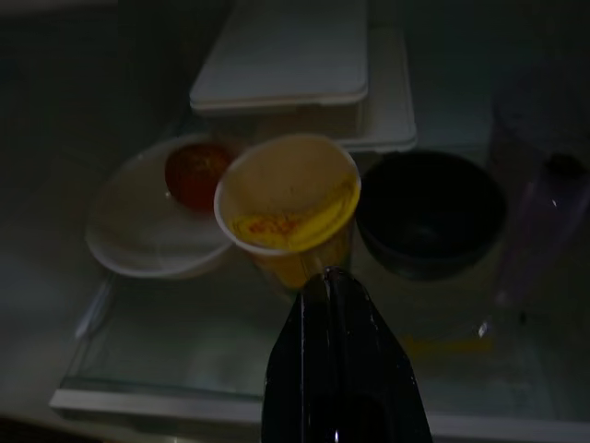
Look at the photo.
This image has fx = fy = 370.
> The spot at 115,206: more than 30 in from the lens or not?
no
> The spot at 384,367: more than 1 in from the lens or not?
yes
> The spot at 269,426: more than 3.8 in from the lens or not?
no
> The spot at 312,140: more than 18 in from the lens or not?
no
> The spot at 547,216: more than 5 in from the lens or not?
yes
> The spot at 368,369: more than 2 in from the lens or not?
yes
